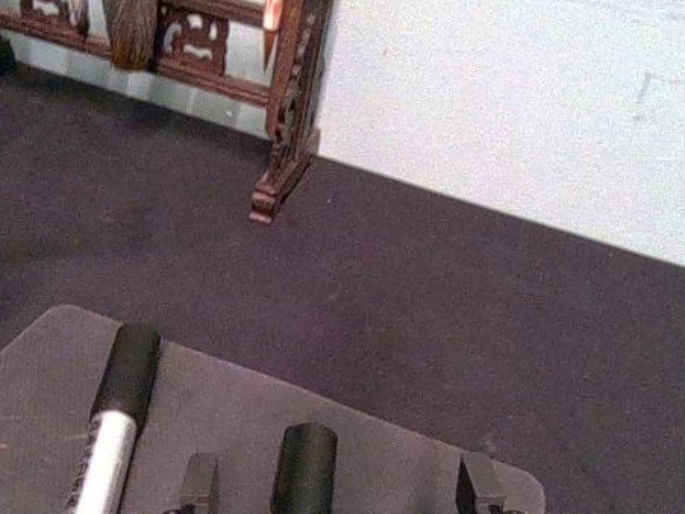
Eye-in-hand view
The Euclidean distance from the marker at (303, 501) to the spot at (614, 328) measures 9 in.
The estimated depth of the marker at (303, 501) from the camera is 7 in.
Weighing the spot at (87, 226) against the spot at (129, 125) for camera distance, the nearer is the spot at (87, 226).
In camera coordinates, the spot at (188, 393) has a depth of 10 in.
As the crow flies, the spot at (87, 226) to the spot at (28, 117) is 5 in.
Of the spot at (614, 328) and the spot at (28, 117), the camera is closer to the spot at (614, 328).
The range from the camera to the spot at (663, 279) is 15 in.
